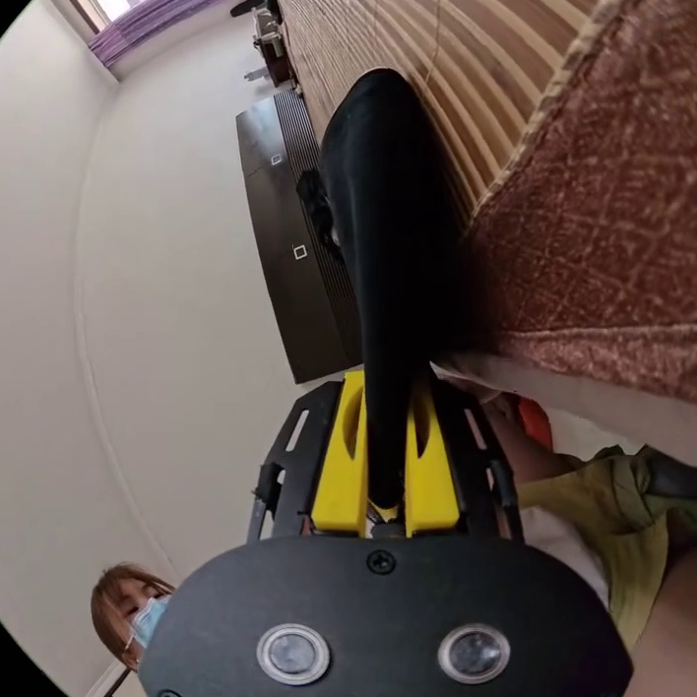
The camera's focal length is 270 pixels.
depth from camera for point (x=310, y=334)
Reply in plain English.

Roughly 6.5 feet.

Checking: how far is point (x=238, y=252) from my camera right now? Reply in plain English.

Maybe 6.7 feet.

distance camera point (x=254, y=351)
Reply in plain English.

Close to 6.6 feet.

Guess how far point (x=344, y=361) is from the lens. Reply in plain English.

Roughly 6.3 feet.

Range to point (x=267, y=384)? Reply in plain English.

I'd estimate 6.6 feet.

